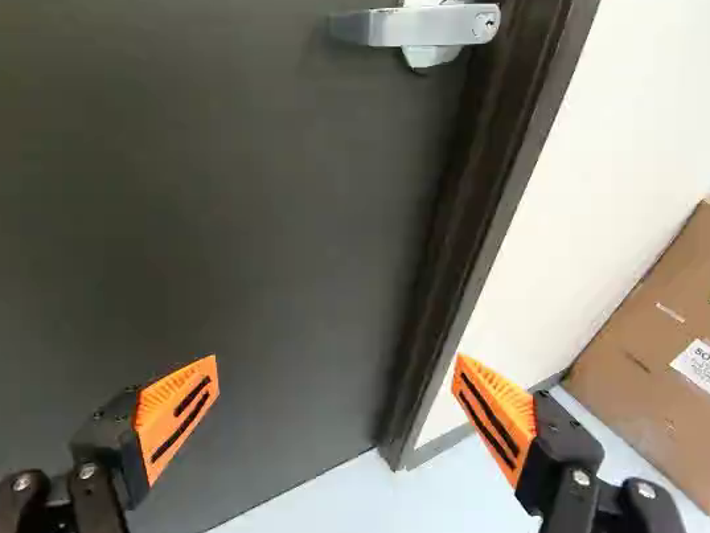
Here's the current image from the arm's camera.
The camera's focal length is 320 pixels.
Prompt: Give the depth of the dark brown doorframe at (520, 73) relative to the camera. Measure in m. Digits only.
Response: 0.31

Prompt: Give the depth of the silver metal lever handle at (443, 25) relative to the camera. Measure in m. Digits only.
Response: 0.25

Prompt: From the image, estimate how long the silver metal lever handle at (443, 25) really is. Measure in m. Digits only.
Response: 0.14

